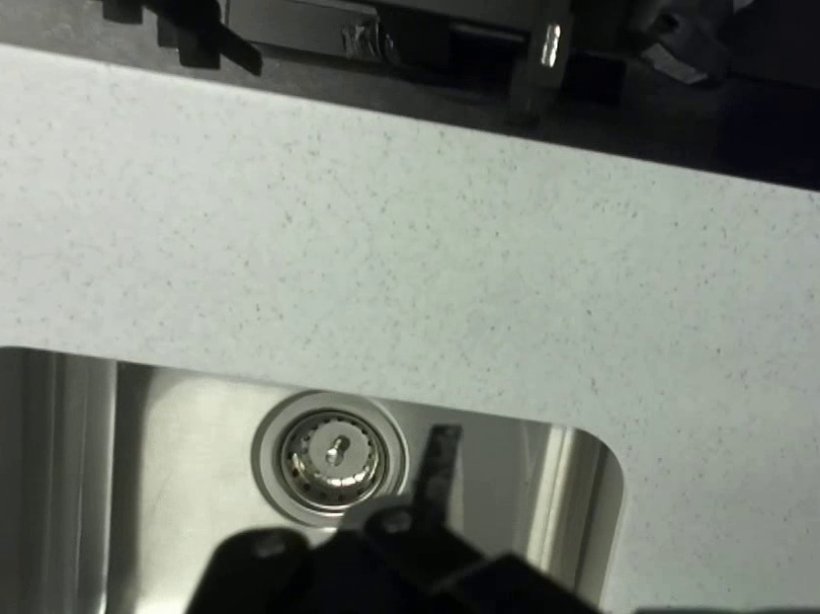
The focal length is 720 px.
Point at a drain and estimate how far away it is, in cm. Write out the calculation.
Location: (329, 452)
Edge pixels: (261, 488), (392, 421)
Apparent span = sqrt((392 - 261)^2 + (488 - 421)^2) = 147 px
Real span ≈ 11.9 cm
Distance from the camera = focal length * real span / apparent span = 720 * 11.9 / 147 = 58.3 cm
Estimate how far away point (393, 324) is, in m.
0.395
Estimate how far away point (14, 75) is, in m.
0.358
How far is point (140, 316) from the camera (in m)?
0.387
